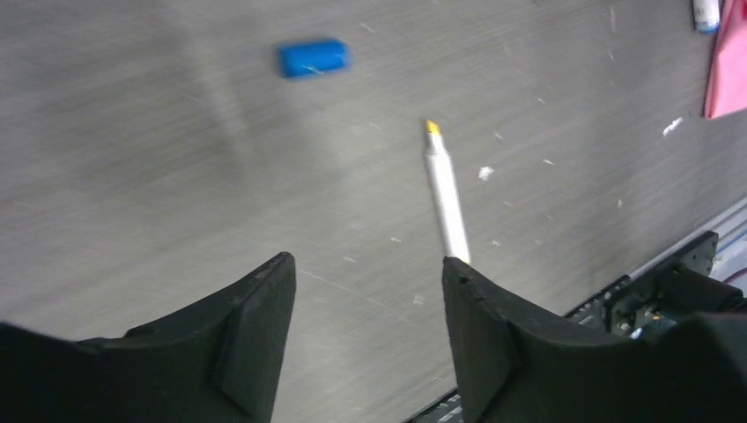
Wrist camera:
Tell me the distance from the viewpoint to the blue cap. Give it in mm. 183 millimeters
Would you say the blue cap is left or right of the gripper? left
